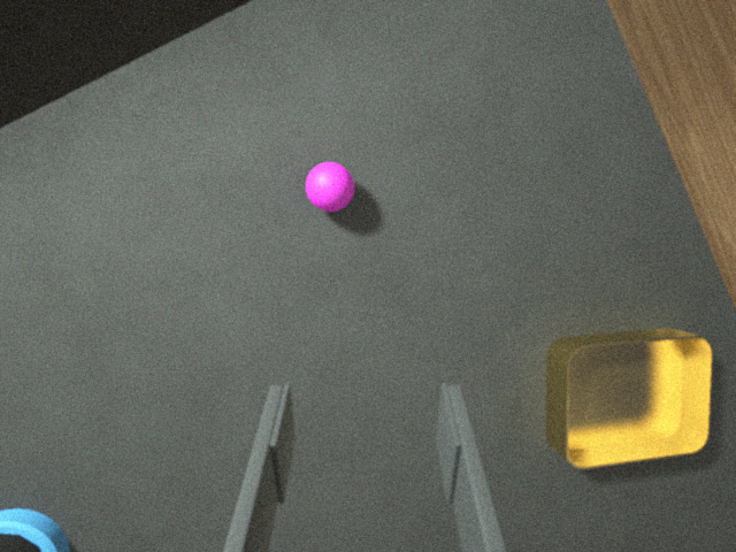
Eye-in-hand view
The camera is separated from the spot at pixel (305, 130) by 40.1 cm.
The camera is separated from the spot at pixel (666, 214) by 47.1 cm.
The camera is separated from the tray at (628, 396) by 48.1 cm.
